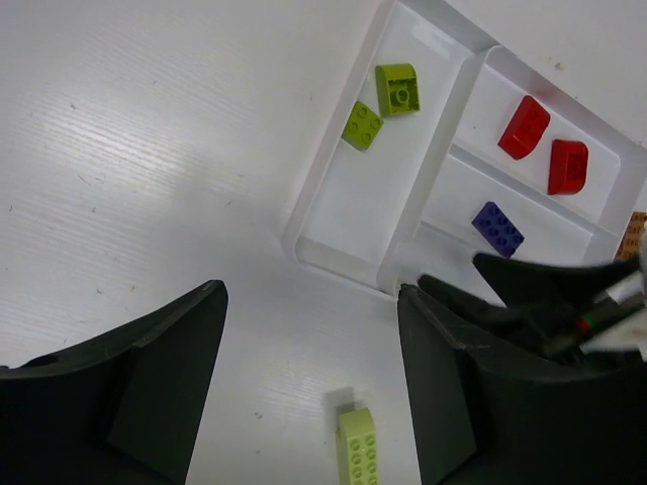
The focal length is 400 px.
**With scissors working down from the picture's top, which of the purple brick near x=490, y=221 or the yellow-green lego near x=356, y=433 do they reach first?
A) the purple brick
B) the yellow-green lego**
A

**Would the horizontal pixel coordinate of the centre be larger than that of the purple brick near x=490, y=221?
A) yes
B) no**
B

